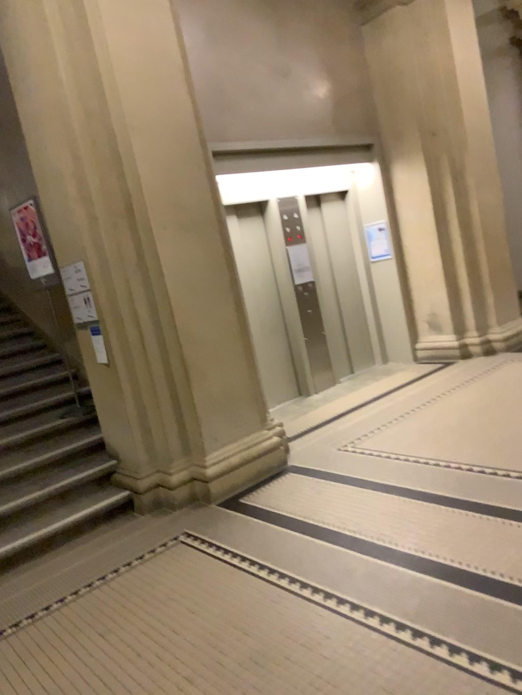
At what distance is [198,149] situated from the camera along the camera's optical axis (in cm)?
411

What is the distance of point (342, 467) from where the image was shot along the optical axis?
4.06 metres

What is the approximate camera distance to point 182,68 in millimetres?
3992

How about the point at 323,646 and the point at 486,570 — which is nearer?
the point at 323,646

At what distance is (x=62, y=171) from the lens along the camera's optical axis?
387cm

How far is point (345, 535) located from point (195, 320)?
175 cm

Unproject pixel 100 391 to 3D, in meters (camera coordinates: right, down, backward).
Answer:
(-1.17, 0.37, -4.20)

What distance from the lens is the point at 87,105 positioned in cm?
380

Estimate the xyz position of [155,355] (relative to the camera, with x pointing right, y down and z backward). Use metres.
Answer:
(-0.73, 0.11, -3.98)

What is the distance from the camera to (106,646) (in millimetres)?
2539

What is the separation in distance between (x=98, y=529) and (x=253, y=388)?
1467 mm

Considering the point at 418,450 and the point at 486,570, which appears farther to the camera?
the point at 418,450

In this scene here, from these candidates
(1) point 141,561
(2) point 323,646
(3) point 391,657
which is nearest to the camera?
(3) point 391,657

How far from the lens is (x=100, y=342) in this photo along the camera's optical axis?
4.03 meters

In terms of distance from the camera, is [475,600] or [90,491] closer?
[475,600]

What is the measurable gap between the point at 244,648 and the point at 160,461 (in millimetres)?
1959

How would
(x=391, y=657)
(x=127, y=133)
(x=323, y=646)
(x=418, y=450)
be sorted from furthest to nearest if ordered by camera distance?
1. (x=418, y=450)
2. (x=127, y=133)
3. (x=323, y=646)
4. (x=391, y=657)

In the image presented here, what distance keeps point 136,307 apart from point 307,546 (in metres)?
1.96

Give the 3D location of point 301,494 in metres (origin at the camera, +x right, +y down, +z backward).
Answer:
(0.27, 1.01, -3.75)

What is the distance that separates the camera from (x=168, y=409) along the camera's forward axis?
405 cm

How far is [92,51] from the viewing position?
12.4 feet

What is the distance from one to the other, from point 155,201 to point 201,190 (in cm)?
40

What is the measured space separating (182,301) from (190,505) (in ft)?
4.64
